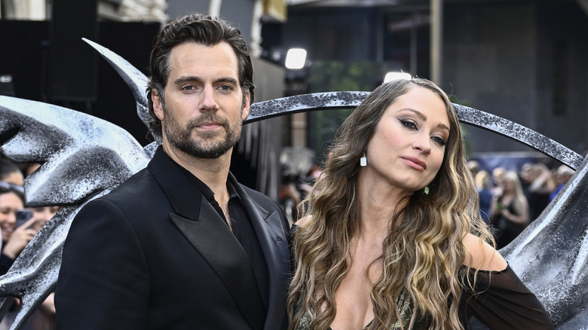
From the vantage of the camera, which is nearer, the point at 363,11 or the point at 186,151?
the point at 186,151

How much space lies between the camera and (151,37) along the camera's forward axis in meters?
6.04

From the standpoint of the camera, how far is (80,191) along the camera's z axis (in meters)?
2.71

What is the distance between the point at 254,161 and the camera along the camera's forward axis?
7.74 metres

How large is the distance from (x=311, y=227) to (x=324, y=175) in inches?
9.8

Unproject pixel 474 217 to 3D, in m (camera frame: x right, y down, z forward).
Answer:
(0.61, 0.18, 2.61)

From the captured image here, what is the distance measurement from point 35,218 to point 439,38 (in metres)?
8.90

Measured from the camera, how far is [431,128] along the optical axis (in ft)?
8.18

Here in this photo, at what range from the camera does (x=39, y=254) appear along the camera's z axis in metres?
2.70

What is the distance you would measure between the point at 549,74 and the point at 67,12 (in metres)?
28.8

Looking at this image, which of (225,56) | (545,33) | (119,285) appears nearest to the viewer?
(119,285)

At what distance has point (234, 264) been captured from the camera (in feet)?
7.26

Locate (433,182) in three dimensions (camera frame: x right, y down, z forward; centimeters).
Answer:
(47, 6, 262)

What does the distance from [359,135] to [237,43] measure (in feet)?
1.76

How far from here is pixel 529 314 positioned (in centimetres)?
237

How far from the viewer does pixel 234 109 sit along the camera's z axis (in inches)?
91.7

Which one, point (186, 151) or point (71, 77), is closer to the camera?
point (186, 151)

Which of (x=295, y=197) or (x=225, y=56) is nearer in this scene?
(x=225, y=56)

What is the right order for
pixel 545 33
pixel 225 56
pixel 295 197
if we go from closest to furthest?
pixel 225 56 < pixel 295 197 < pixel 545 33

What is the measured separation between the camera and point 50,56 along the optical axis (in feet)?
20.8

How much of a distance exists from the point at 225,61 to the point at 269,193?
6060mm

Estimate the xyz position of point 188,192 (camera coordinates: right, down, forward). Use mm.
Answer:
(-311, 81, 2270)

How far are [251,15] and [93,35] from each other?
783cm
